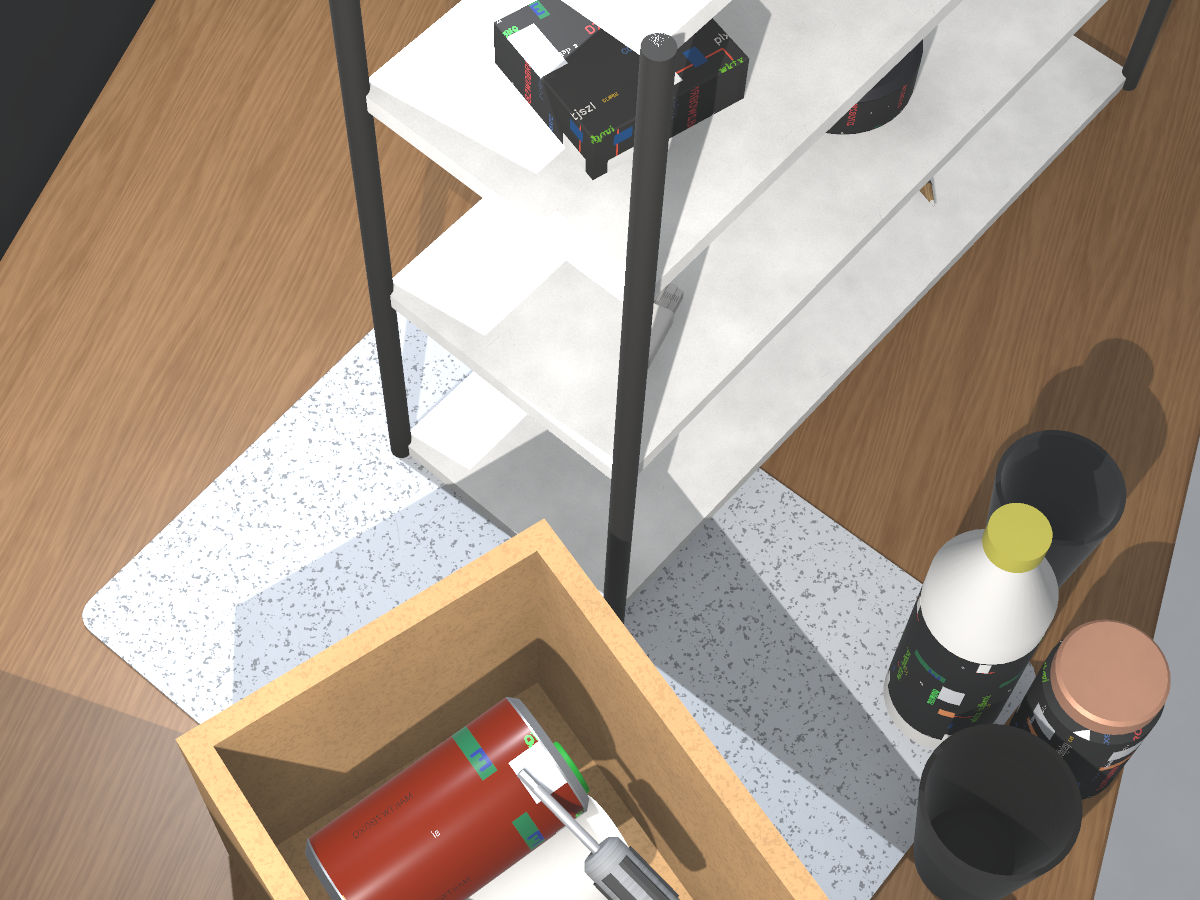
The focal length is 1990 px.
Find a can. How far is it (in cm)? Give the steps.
Position in the image: (450, 815)
Edge pixels: (405, 769), (487, 883)
Size in pixels = √((487 − 405)² + (883 − 769)²) = 140 px
Physical size ≈ 6.5 cm
Distance = focal length × physical size / size in pixels = 1990 × 6.5 / 140 = 92.4 cm
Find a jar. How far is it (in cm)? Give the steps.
Position in the image: (1097, 699)
Edge pixels: (1056, 749), (1145, 633)
Size in pixels = √((1145 − 1056)² + (749 − 633)²) = 146 px
Physical size ≈ 7.4 cm
Distance = focal length × physical size / size in pixels = 1990 × 7.4 / 146 = 100.9 cm
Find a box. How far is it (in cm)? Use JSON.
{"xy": [603, 79], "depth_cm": 84.2}
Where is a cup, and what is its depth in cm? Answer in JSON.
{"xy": [993, 813], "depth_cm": 105.7}
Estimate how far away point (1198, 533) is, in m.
2.091
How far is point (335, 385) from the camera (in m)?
1.181
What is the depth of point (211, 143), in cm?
126.7
